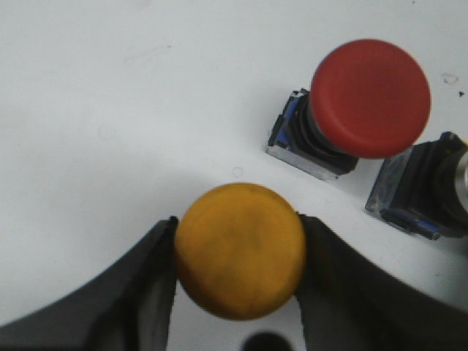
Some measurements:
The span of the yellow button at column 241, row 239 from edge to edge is 3.9 cm.
